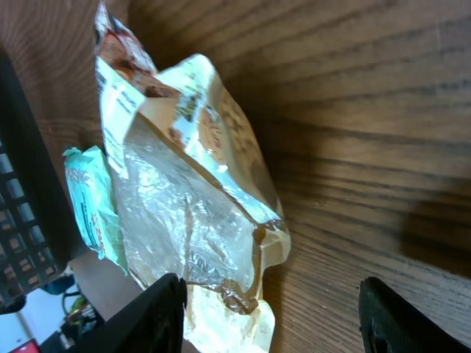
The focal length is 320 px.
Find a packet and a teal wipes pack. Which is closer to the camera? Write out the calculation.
Packet: at (205, 230), depth ≈ 13.2 cm
Teal wipes pack: at (89, 182), depth ≈ 26.9 cm
Comparison: 13.2 < 26.9
Closer: packet
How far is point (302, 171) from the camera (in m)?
0.122
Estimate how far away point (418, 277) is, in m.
0.102
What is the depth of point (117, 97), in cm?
13.0
